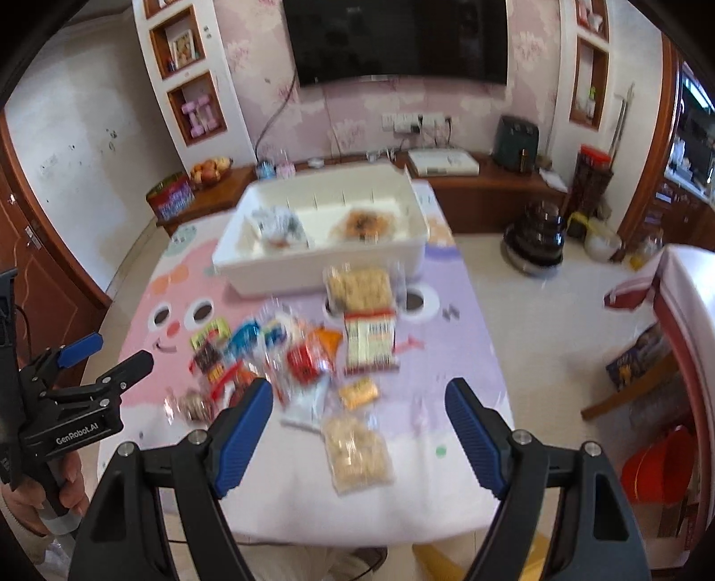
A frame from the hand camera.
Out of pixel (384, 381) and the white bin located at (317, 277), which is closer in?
pixel (384, 381)
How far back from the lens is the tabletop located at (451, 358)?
12.5 in
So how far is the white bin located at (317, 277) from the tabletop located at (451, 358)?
8.2 in
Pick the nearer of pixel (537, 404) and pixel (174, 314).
pixel (174, 314)
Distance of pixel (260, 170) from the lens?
47.0 in
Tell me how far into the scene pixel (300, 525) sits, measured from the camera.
8.7 in
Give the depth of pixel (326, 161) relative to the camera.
53.6 in
